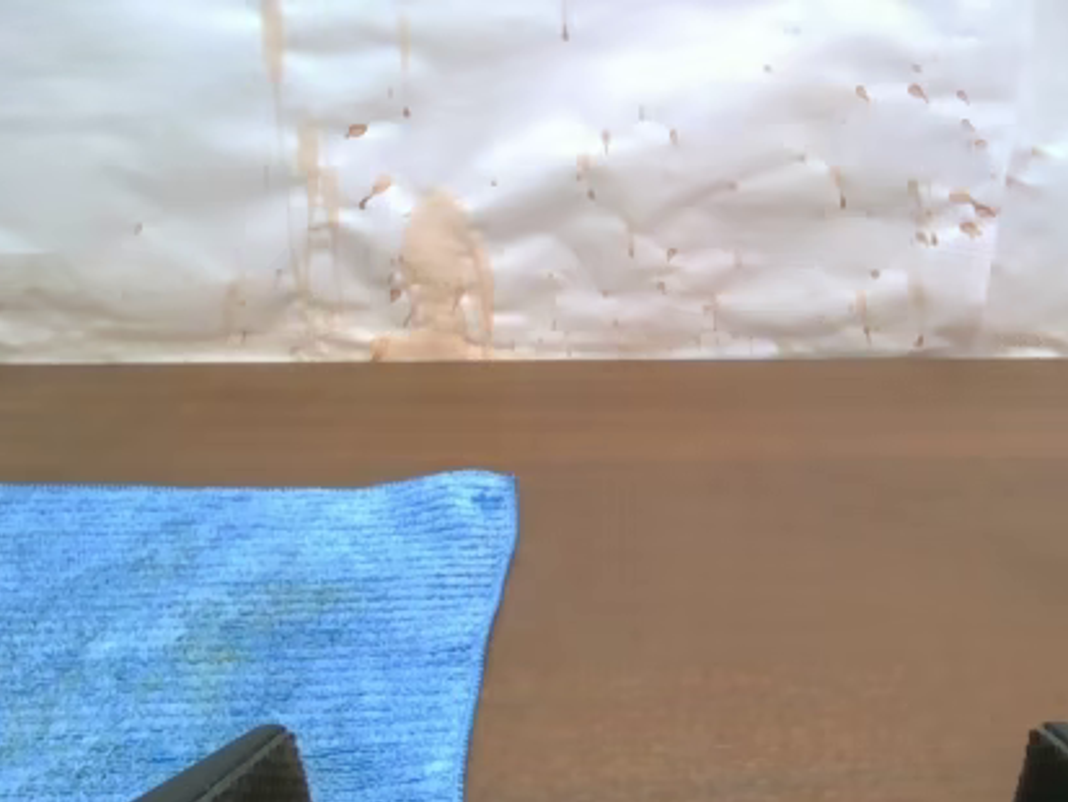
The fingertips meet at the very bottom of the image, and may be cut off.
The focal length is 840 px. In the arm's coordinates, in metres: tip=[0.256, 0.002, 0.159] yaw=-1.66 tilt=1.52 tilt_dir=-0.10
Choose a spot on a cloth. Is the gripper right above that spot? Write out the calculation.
Cloth: pixel (117, 673)
Where the gripper would land: below the image
Offset right in the image ≈ -0.216 m
Offset up in the image ≈ 0.167 m
Image right, in the arm's axes = (cos(yaw), sin(yaw)) = (cos(-1.66), sin(-1.66)) = (-0.089, -0.996)
Image up, in the arm's axes = (-sin(yaw), cos(yaw)) = (0.996, -0.089)
Move = offset right × image right + offset up × image up = -0.216 × (-0.089, -0.996) + 0.167 × (0.996, -0.089) = (0.186, 0.200) m
Goal = tip + move = (0.256, 0.002) + (0.186, 0.200) = (0.442, 0.202) m
Distance to move = √(0.186² + 0.200²) = 0.273 m
Lined up (within 0.02 m)? 0.273 ≥ 0.02, so no
